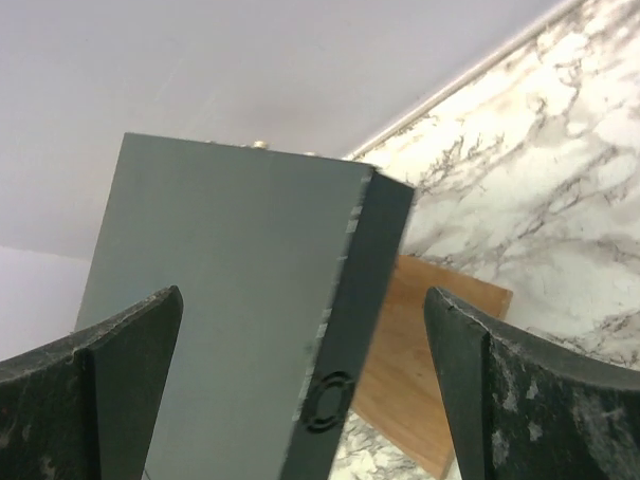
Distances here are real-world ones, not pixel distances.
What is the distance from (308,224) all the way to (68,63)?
476mm

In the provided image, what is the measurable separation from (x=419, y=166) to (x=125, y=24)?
0.414 meters

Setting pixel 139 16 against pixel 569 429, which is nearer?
pixel 569 429

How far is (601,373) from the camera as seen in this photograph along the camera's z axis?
0.070 meters

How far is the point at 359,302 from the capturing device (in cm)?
22.4

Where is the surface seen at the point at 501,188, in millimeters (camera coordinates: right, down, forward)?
(215, -61, 490)

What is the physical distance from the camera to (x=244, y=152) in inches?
11.78

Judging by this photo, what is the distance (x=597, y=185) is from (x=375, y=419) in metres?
0.370

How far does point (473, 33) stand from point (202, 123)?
402mm

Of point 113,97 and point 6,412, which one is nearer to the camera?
point 6,412

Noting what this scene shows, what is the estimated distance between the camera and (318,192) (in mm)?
231

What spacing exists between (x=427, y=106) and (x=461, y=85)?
0.056 meters

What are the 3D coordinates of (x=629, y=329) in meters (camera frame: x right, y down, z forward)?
(0.276, 0.080, 0.366)

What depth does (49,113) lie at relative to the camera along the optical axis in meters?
0.583

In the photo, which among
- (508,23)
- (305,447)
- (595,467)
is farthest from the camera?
(508,23)

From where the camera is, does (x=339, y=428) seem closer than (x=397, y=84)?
Yes

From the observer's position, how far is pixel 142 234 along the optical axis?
16.74 inches

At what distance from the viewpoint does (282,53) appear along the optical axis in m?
0.540

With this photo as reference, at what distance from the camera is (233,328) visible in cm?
27.3

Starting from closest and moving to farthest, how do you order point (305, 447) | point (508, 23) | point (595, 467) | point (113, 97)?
point (595, 467)
point (305, 447)
point (508, 23)
point (113, 97)

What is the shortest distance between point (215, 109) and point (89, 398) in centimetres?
58.2

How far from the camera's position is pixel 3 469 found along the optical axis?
67mm

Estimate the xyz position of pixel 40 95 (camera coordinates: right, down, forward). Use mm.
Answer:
(-381, -197, 556)
